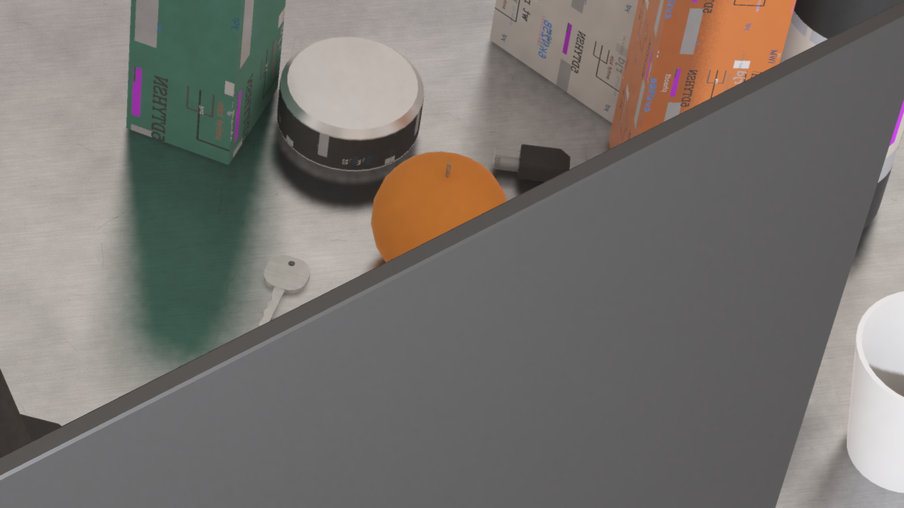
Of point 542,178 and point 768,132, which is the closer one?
point 768,132

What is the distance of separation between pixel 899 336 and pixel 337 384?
0.620m

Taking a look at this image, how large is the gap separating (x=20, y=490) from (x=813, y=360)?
1.522 ft

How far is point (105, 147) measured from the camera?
1710 mm

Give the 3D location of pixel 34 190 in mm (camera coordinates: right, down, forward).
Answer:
(-240, -37, 1681)

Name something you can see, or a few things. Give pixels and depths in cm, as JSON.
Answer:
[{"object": "key", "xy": [284, 281], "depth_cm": 165.1}]

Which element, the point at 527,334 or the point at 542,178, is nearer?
the point at 527,334

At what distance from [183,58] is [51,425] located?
0.399m

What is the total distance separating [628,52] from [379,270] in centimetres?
69.6

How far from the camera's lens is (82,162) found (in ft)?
5.577

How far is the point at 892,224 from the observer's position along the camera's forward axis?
1.738m

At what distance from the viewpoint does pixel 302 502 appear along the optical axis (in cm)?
109.3

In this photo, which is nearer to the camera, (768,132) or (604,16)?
(768,132)

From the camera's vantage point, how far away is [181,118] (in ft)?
5.570

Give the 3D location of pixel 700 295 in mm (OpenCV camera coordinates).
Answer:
(101, 17, 1195)

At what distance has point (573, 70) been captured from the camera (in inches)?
69.57

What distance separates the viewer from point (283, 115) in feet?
5.628

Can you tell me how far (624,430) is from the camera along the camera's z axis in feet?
4.047
